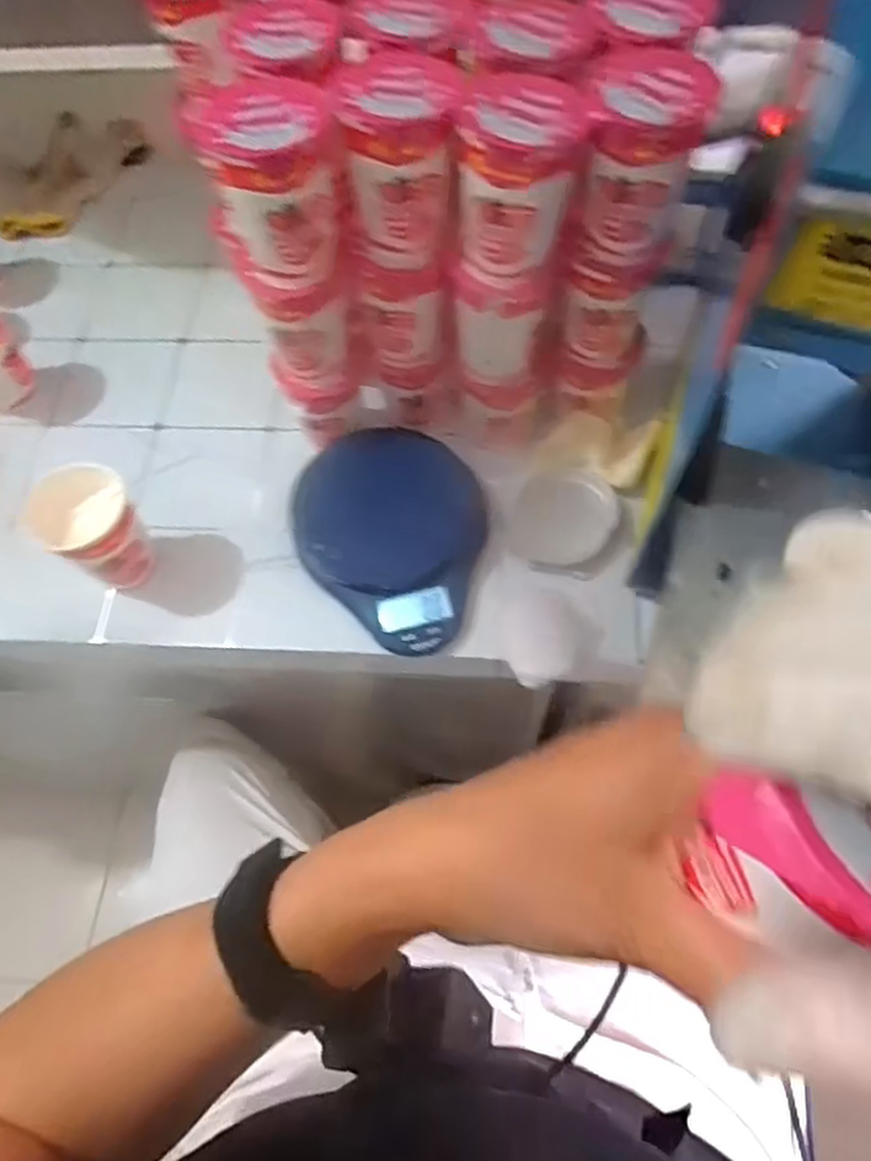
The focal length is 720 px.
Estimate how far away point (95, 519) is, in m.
0.483
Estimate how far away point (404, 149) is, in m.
0.389
